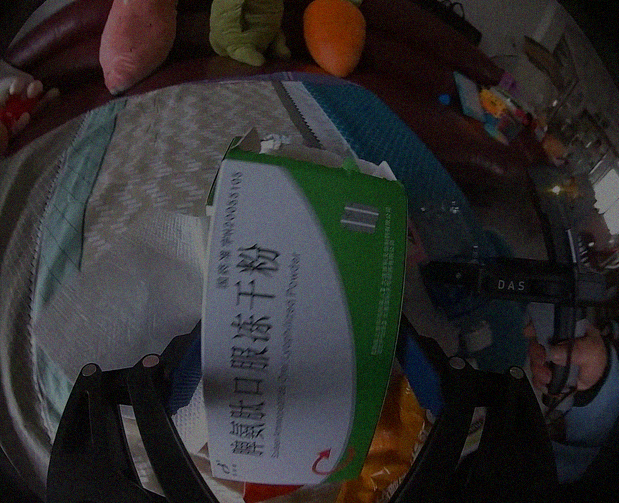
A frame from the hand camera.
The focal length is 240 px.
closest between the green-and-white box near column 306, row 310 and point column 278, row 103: the green-and-white box near column 306, row 310
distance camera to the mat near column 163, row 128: 25 cm
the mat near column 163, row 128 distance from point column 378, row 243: 32 cm
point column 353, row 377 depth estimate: 8 cm
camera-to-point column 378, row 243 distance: 9 cm
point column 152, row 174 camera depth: 22 cm
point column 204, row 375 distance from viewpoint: 7 cm
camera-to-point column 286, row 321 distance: 8 cm
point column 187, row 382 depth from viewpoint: 7 cm
